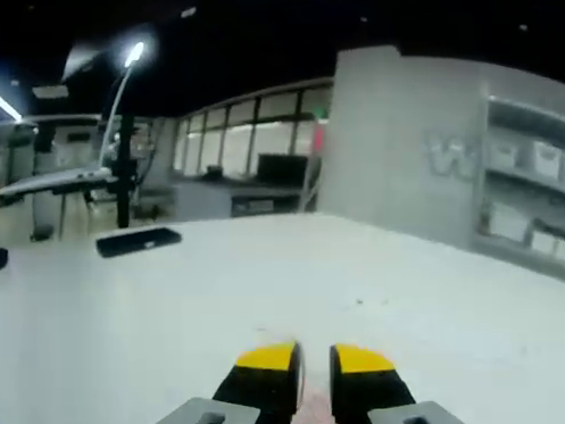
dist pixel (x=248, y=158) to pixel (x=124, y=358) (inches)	171
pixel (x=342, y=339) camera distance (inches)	8
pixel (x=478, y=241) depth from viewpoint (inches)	59
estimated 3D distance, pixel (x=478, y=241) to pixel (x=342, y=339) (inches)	79
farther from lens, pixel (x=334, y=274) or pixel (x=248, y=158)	pixel (x=248, y=158)
